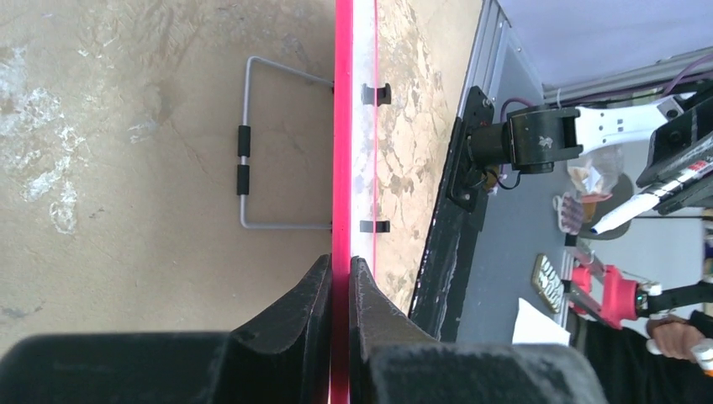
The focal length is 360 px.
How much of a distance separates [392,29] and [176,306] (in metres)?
0.399

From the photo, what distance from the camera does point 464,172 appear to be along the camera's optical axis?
1.800 ft

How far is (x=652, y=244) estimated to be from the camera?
226.5 centimetres

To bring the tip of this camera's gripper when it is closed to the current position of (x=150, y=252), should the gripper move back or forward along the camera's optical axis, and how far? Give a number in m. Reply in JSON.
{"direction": "forward", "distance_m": 0.117}

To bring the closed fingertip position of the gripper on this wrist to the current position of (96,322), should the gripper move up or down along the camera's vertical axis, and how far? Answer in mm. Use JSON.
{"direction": "down", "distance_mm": 55}

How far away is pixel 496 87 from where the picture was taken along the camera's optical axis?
643 millimetres

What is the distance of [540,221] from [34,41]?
31.70 inches

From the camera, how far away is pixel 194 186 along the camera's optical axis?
0.947ft

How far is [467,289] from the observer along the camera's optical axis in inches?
22.05

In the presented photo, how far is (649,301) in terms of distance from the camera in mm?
961

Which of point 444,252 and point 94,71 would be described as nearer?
point 94,71

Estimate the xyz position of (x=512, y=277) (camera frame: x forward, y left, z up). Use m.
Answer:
(0.668, -0.279, -0.134)

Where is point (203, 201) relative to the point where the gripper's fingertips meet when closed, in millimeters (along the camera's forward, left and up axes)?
(144, 121, 27)

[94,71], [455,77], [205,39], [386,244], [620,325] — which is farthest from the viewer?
[620,325]

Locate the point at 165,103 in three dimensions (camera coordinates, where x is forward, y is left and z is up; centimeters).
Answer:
(27.4, 15.1, 7.8)

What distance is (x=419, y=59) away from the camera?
50.0 centimetres

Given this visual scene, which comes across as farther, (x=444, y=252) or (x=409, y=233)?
(x=444, y=252)

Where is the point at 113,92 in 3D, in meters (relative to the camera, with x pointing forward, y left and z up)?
(0.251, 0.175, 0.079)

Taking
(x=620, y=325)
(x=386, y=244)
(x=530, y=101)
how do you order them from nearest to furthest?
(x=386, y=244)
(x=530, y=101)
(x=620, y=325)

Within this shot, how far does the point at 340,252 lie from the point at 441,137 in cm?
44.2

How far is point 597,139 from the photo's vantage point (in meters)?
0.470

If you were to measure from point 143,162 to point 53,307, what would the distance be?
0.358 ft

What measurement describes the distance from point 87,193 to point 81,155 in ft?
0.083

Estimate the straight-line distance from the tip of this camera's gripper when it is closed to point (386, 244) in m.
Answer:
0.300

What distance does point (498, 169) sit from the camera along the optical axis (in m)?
0.594

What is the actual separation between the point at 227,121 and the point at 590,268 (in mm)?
995

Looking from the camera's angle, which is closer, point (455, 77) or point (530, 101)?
point (455, 77)
